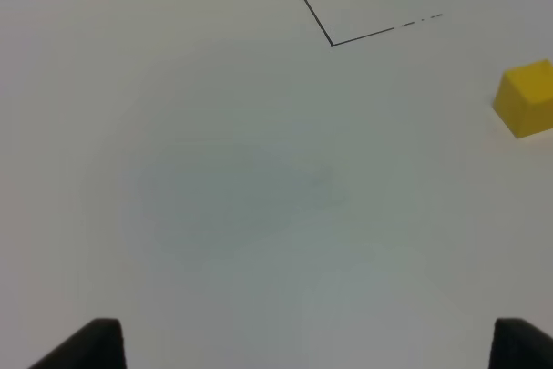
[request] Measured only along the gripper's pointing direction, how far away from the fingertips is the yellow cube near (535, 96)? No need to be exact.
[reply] 0.31 m in the pointing direction.
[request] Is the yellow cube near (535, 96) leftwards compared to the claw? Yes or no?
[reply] No
